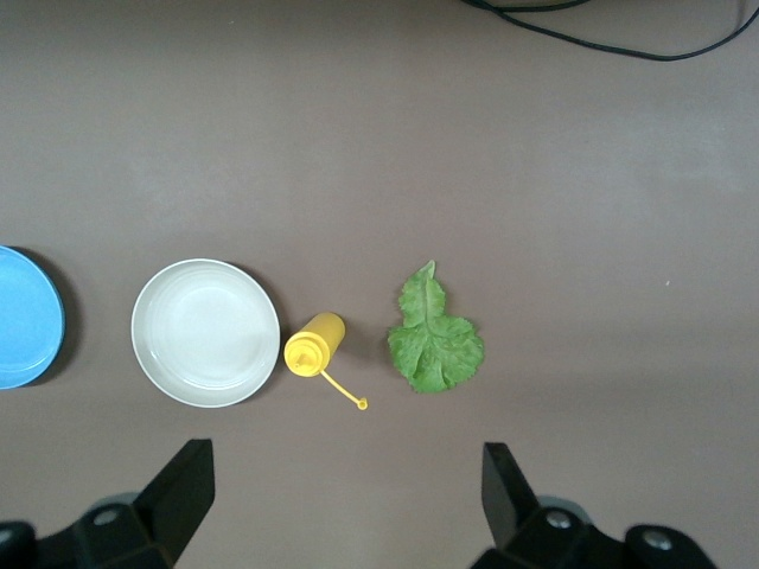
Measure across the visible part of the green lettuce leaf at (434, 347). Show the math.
Real span: about 13.6 cm
Edges: (402, 294), (456, 383)
Span in the image = sqrt((456 - 402)^2 + (383 - 294)^2) = 104 px
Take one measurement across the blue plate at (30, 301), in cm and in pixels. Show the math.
Real span: about 15.7 cm
Edges: (32, 262), (32, 381)
Span in the image = 381 - 262 = 119 px
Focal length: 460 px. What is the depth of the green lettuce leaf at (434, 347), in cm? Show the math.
Distance = focal length * real span / span in the image = 460 * 13.6 / 104 = 60.2 cm
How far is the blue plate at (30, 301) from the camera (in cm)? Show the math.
Distance = focal length * real span / span in the image = 460 * 15.7 / 119 = 60.7 cm
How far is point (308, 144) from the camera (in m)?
0.587
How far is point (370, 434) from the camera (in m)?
0.628
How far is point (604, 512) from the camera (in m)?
0.623
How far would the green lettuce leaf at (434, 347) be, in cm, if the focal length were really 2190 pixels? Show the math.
Distance = focal length * real span / span in the image = 2190 * 13.6 / 104 = 286.4 cm
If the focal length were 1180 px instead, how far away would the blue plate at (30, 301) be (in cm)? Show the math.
Distance = focal length * real span / span in the image = 1180 * 15.7 / 119 = 155.7 cm
